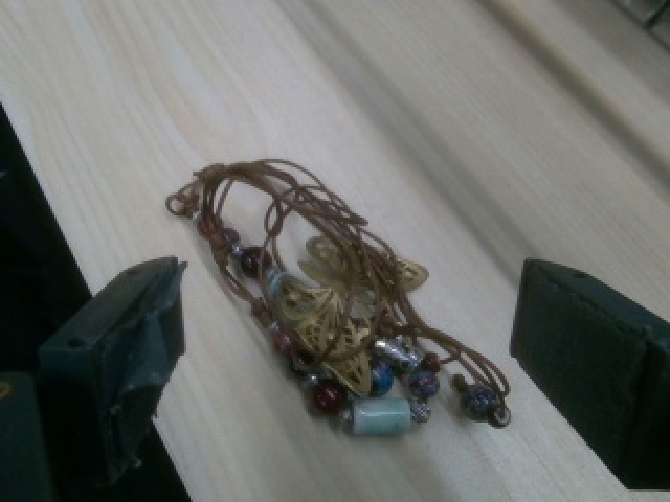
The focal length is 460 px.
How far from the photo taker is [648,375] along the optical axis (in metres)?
0.067

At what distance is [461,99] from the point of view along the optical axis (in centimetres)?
16.9

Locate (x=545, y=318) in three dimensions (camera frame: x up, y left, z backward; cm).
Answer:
(-1.3, -4.0, -8.9)

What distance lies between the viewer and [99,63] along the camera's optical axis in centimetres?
16.2

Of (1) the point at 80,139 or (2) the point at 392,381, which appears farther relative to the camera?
(1) the point at 80,139

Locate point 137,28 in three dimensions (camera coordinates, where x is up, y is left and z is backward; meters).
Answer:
(0.086, 0.076, -0.169)

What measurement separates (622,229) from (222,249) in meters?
0.130

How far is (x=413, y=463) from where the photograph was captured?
125mm

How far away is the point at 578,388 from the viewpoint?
8.0cm

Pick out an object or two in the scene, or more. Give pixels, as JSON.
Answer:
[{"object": "necklace", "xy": [333, 308]}]

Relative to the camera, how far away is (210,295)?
136mm

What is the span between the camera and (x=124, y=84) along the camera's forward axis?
0.160 m

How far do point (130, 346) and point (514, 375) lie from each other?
0.356ft

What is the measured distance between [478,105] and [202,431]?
5.62 inches

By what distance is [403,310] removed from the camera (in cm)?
13.7

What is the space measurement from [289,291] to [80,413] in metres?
0.075

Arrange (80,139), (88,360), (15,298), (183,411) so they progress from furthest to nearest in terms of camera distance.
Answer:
(15,298)
(80,139)
(183,411)
(88,360)

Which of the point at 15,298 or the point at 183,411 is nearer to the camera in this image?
the point at 183,411
